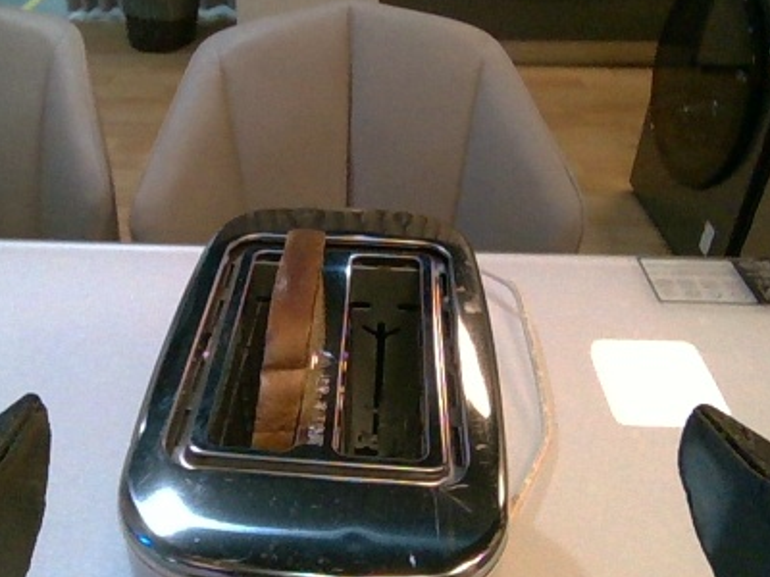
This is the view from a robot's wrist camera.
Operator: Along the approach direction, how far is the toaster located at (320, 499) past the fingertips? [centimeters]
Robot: About 12.8 centimeters along the axis.
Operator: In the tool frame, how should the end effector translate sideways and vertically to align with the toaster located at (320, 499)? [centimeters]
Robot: Move the gripper 0.1 centimeters left and 15.4 centimeters down.
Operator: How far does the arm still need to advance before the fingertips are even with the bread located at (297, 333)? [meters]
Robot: Roughly 0.190 meters.
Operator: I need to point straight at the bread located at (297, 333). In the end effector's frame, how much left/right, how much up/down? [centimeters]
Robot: To center the bread located at (297, 333) on the tool axis, the gripper moves 1.0 centimeters left and 12.3 centimeters down.
